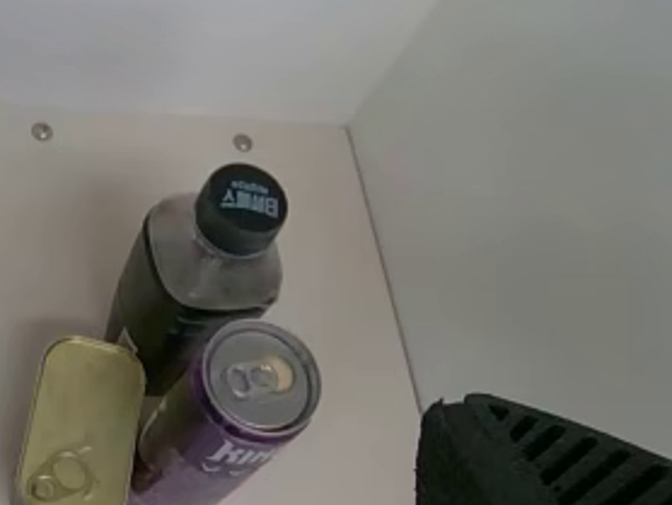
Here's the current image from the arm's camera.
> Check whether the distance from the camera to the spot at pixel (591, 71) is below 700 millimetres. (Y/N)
Y
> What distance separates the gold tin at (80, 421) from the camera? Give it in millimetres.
467 millimetres
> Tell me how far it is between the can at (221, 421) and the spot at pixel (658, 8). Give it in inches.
10.9 inches
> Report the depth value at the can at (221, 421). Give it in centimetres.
39.0 centimetres
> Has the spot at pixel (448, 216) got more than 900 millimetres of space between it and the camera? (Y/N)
N
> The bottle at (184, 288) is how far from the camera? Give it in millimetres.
446 millimetres
